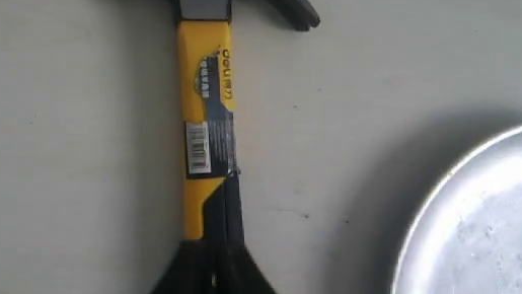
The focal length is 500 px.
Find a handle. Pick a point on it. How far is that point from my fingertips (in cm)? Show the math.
Where the fingertips would meet: at (217, 276), depth ≈ 12.0 cm
Handle: at (210, 189), depth ≈ 22.0 cm
Ahead = object depth - fingertip depth = 22.0 - 12.0 = 10.0 cm
Right of the fingertips ≈ -0.2 cm
Down from the fingertips ≈ -1.2 cm
Straight-line distance = √(ahead² + right² + down²) = √(10.0² + (-0.2)² + (-1.2)²) = 10.1 cm
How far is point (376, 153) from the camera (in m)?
0.261
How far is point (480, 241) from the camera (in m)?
0.263
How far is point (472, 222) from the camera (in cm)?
26.2
